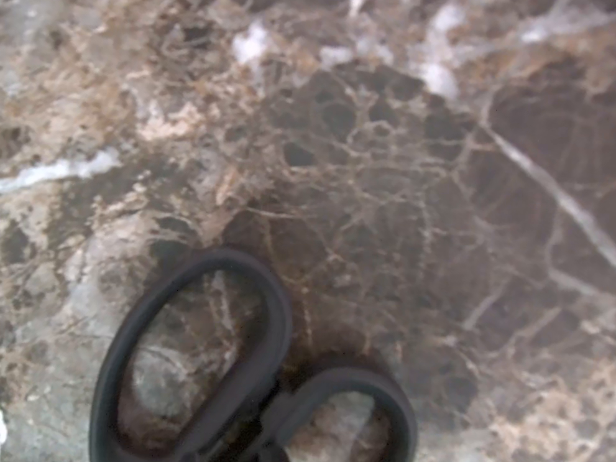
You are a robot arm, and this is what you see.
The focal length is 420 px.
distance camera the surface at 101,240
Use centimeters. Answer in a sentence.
I'd estimate 9.6 centimeters.

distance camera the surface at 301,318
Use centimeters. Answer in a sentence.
I'd estimate 10.4 centimeters.

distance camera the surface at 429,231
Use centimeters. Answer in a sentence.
I'd estimate 10.7 centimeters.

